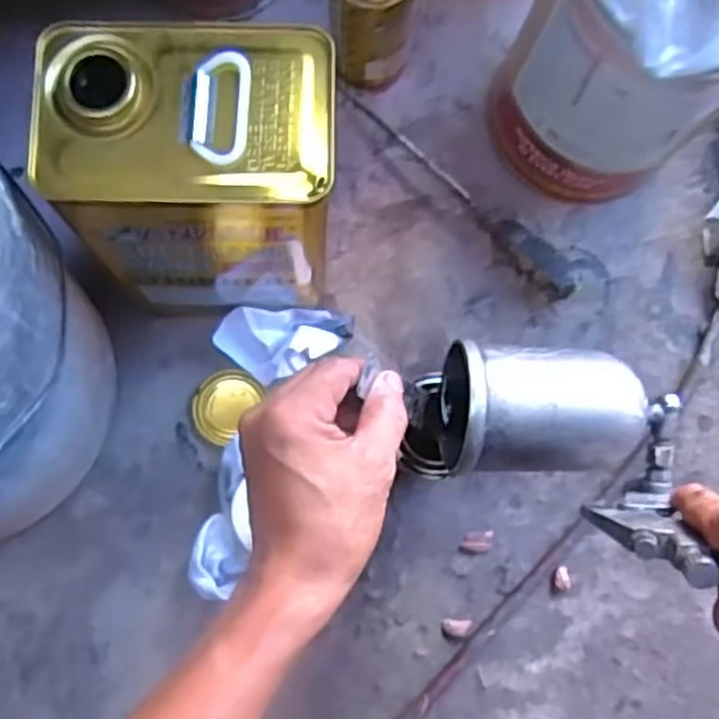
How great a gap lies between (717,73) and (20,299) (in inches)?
17.28

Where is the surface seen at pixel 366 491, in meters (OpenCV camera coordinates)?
(0.003, 0.065, 0.362)

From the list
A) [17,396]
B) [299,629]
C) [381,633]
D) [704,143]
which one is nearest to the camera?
[299,629]

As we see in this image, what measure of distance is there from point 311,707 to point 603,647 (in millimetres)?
251

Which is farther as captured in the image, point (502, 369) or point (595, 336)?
point (595, 336)

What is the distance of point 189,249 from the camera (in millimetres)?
612

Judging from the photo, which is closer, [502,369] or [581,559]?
[502,369]

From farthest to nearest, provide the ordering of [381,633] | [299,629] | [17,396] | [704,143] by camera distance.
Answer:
[704,143], [381,633], [17,396], [299,629]

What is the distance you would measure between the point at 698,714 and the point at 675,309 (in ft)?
1.110

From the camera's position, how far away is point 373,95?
69.3cm

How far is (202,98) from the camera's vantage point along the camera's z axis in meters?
0.422

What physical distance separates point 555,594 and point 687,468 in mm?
155

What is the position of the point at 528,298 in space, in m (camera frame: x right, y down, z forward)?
(0.144, -0.051, 0.660)

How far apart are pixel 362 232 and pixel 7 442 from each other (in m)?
0.358

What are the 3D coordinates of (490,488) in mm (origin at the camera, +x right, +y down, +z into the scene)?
(108, 108, 624)

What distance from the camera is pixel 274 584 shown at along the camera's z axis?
1.144ft

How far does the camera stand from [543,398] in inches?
16.64

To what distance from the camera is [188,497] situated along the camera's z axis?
61.6cm

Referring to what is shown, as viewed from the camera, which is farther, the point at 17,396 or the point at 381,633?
the point at 381,633

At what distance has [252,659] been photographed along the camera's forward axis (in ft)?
1.083

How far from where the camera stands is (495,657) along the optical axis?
622mm

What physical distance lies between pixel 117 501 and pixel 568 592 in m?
0.386

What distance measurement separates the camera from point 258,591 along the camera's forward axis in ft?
1.140
